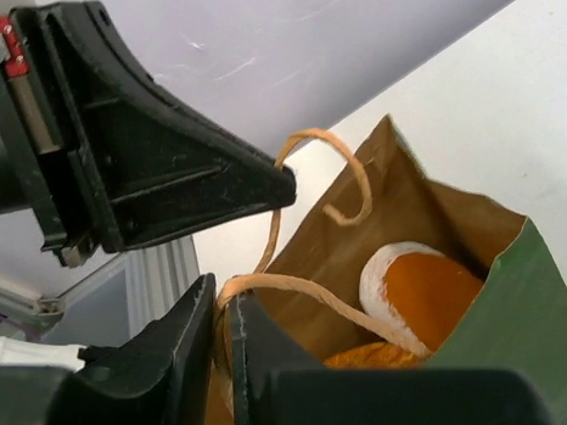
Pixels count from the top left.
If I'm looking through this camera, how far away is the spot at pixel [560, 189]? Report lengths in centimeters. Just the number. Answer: 47.9
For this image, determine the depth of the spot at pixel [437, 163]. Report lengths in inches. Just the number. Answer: 22.4
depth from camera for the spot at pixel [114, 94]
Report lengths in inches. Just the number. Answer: 7.2
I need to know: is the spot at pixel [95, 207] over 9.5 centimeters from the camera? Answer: yep
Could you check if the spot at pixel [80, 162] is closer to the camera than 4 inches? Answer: nope
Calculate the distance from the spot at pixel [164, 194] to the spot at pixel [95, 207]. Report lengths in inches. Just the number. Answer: 1.2
